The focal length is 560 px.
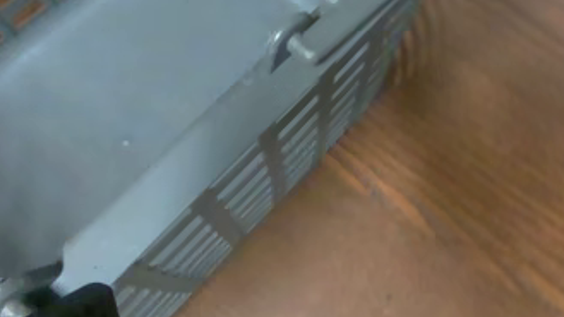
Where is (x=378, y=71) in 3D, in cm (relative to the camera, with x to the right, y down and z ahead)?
(5.9, -5.4, 33.6)

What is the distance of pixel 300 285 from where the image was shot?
0.413m

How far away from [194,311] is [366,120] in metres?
0.190

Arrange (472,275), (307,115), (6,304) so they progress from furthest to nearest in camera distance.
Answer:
(472,275)
(307,115)
(6,304)

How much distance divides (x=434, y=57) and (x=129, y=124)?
0.249 metres

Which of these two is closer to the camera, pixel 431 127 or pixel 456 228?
pixel 456 228

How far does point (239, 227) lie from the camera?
333 millimetres

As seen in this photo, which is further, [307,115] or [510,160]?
[510,160]

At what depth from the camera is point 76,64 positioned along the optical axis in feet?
1.486

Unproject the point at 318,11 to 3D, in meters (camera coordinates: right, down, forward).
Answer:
(0.011, -0.043, 0.161)

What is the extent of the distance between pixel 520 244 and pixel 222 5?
0.303m

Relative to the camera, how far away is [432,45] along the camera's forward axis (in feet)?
1.522

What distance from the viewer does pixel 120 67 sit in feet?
1.479

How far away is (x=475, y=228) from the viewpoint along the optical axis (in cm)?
41.2

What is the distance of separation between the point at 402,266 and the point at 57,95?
0.938 ft

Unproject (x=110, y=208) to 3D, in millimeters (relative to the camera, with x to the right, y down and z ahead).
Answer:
(-41, 12, 148)

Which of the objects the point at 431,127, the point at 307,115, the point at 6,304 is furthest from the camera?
the point at 431,127

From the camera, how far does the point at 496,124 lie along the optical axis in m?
0.437

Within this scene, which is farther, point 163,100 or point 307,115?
point 163,100

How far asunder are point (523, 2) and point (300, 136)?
1.015ft

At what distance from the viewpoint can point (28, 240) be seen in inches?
16.46

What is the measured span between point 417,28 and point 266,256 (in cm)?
23.0

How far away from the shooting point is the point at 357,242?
0.418 meters
